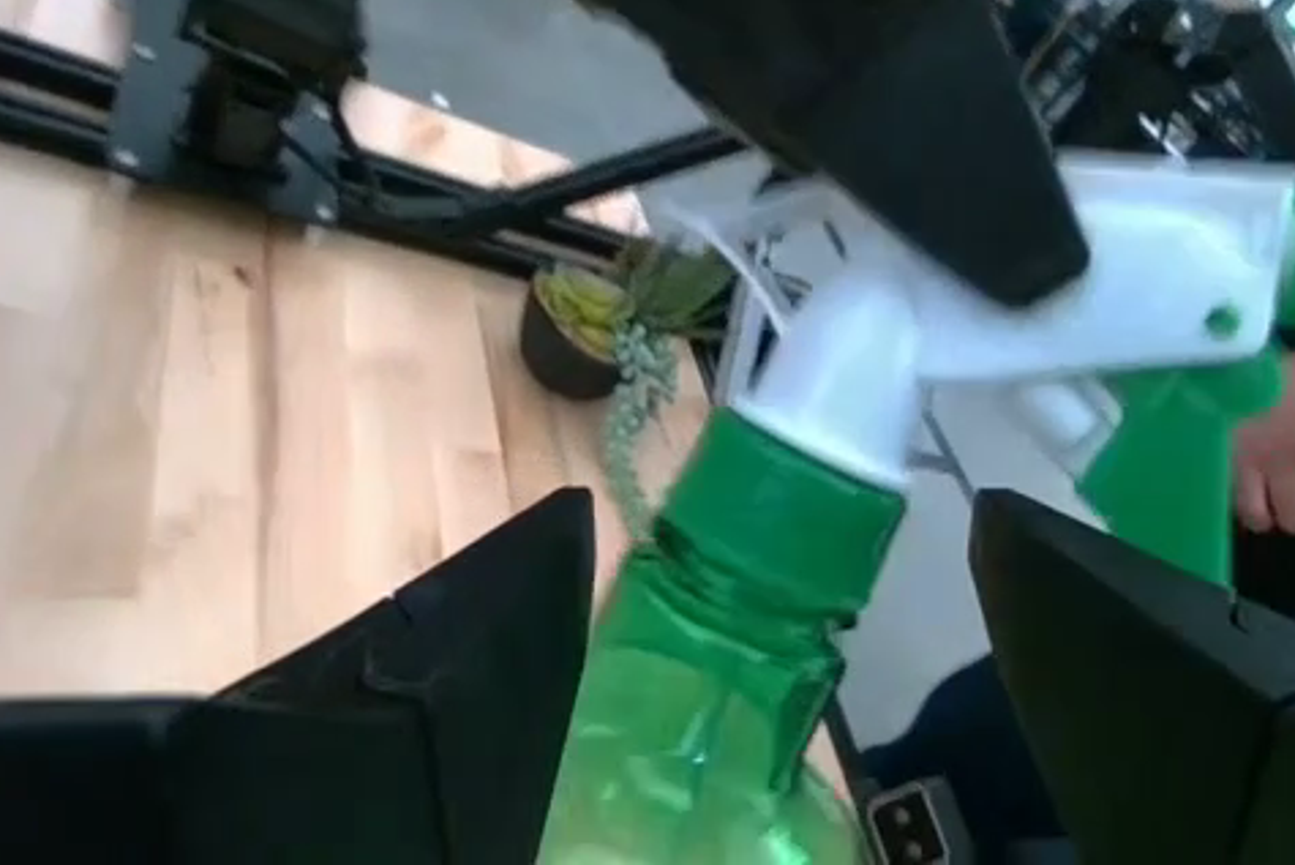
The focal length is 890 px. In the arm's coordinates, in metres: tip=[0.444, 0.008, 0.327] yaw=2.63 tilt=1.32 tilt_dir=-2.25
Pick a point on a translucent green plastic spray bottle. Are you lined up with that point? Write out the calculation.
Translucent green plastic spray bottle: pixel (1130, 369)
Spot straight below the gripper: (792, 536)
Error right in the picture: about 0.023 m
Error up in the picture: about 0.008 m
Picture right, in the arm's axes = (cos(yaw), sin(yaw)) = (cos(2.63), sin(2.63)) = (-0.872, 0.490)
Picture up, in the arm's axes = (-sin(yaw), cos(yaw)) = (-0.490, -0.872)
Move = error right * picture right + error up * picture up = 0.023 * (-0.872, 0.490) + 0.008 * (-0.490, -0.872) = (-0.024, 0.004) m
Target = tip + move = (0.444, 0.008) + (-0.024, 0.004) = (0.420, 0.012) m
Distance to move = sqrt((-0.024)^2 + 0.004^2) = 0.024 m
Lined up (within 0.02 m)? 0.024 >= 0.02, so no
